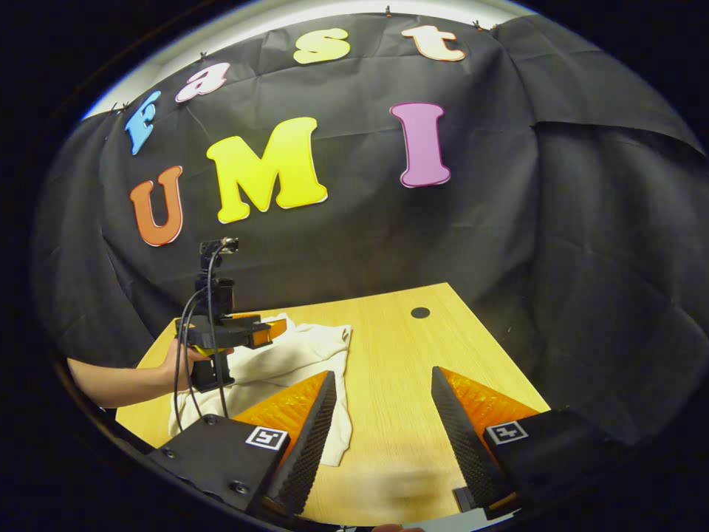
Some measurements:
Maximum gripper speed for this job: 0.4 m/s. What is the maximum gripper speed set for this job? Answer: 0.4 m/s
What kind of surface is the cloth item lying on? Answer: A light wooden tabletop
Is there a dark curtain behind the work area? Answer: Yes, a black cloth hangs across the background.
camera to the garment at (292, 355) distance pls
I need it in meters. Leave out the unit. Answer: 0.525
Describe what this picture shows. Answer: A fisheye view past two gripper jaws shows a wooden table with a white cloth item on it, a hand holding another gripper device at the left, and colorful letters on a black backdrop.
